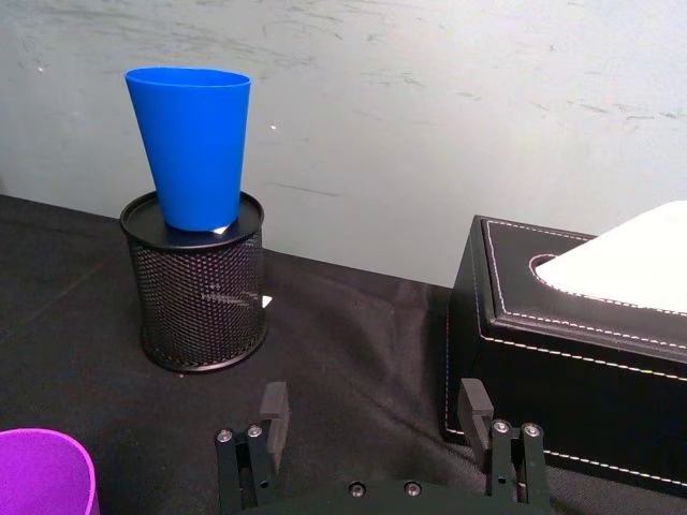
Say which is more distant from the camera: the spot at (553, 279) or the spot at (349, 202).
spot at (349, 202)

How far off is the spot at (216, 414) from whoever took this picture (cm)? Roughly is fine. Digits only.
25

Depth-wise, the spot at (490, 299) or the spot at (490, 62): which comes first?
spot at (490, 299)

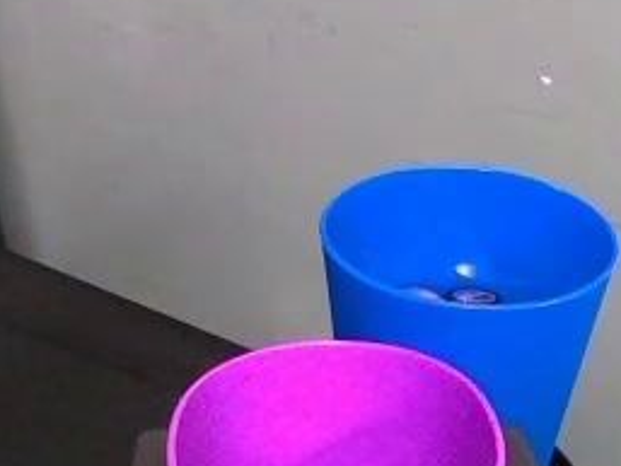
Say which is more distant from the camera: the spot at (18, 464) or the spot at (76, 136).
spot at (76, 136)

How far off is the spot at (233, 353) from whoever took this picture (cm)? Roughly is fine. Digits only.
45

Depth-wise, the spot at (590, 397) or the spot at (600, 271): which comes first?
spot at (600, 271)

